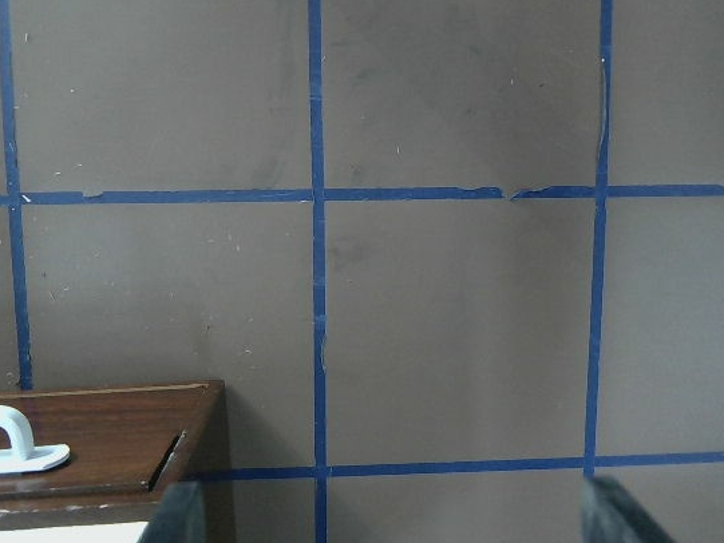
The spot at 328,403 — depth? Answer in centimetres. 52.7 centimetres
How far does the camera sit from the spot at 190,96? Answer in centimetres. 48.7 centimetres
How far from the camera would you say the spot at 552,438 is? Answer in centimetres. 54.8 centimetres
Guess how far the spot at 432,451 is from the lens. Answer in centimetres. 54.0 centimetres
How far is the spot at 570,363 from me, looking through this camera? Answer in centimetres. 54.1 centimetres
